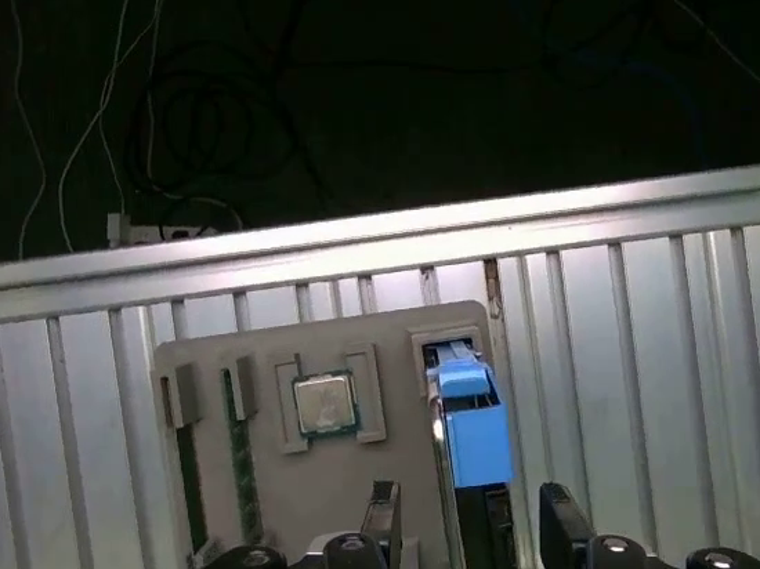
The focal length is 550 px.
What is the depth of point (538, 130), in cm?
119.0
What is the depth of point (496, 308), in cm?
35.5
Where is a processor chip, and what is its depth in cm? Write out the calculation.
Pixel: (325, 401)
Opposite edges: (321, 376), (329, 434)
Size in the image = sqrt((329 - 321)^2 + (434 - 376)^2) = 59 px
Real size ≈ 3.5 cm
Distance from the camera = focal length * real size / size in the image = 550 * 3.5 / 59 = 32.6 cm
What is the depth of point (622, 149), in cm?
119.6
